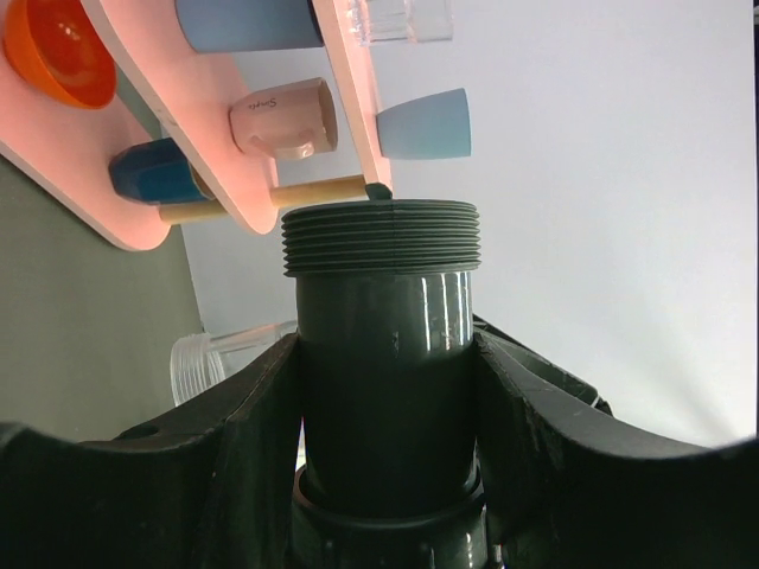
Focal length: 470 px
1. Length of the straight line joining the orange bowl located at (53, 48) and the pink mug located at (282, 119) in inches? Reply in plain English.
9.0 inches
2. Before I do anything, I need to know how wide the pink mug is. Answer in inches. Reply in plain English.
It measures about 4.7 inches.
